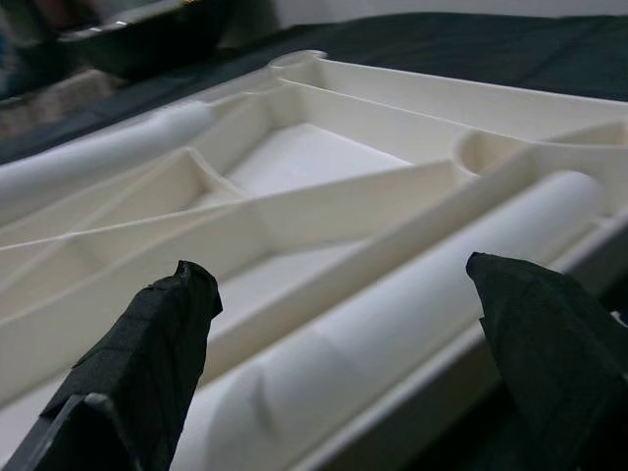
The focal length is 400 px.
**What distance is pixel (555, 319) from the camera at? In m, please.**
Close to 0.070 meters.

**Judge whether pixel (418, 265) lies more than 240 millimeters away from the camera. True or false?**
False.

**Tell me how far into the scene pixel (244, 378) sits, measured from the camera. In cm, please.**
Somewhere near 10.7 centimeters.

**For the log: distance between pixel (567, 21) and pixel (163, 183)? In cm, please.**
I get 39.3 centimeters.

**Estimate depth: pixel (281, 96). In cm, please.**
Close to 32.4 centimeters.

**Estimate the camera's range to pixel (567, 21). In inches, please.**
Roughly 14.9 inches from the viewpoint.

